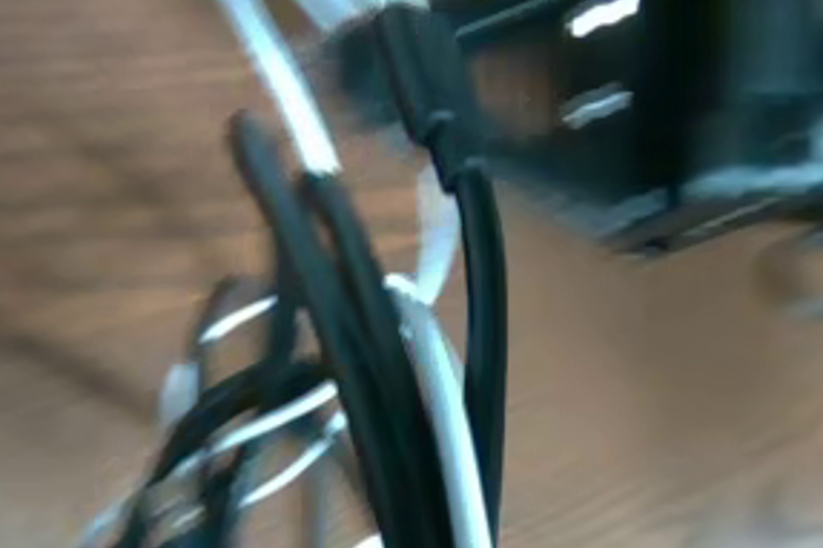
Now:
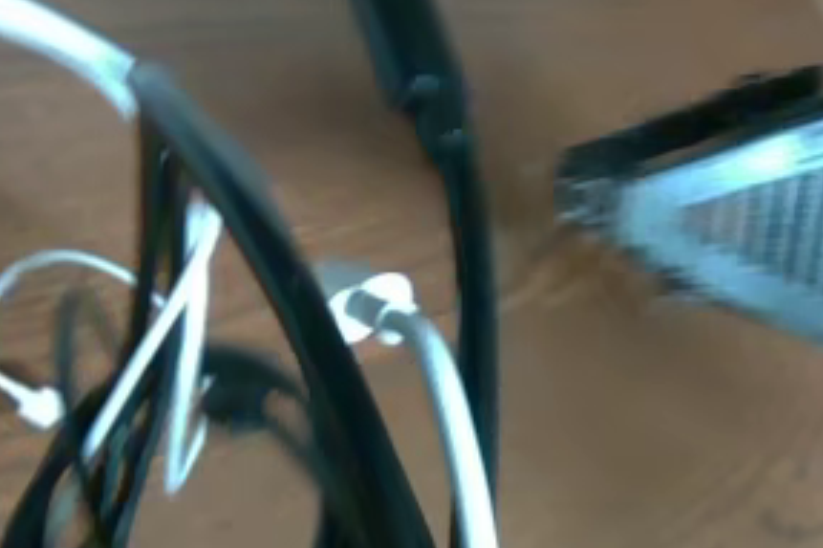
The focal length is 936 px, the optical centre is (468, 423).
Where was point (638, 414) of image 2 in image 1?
[725, 321]
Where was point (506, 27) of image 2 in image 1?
out of view
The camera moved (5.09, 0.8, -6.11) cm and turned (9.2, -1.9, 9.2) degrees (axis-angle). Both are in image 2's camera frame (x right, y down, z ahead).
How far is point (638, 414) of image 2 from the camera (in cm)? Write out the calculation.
Same point in image 1: (725, 321)
Lens distortion: small
Corrected for the turn = (725, 321) rotated by (-9.2, 1.9, -9.2) degrees = (749, 429)
Disparity in x = 749 - 638 = 111 px
Pixels from centre = 749 - 468 = 281 px
Depth = (focal length · move right - pixels from centre · move ahead) / disparity = (936 · 5.09 - 281 · (-6.11)) / 111 = (4764.24 - (-1716.91)) / 111 = 6481.15 / 111 = 58.4 cm
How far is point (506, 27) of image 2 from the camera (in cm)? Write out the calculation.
Same point in image 1: out of view, so can't triangulate
Estimated depth ≈ 62.4 cm
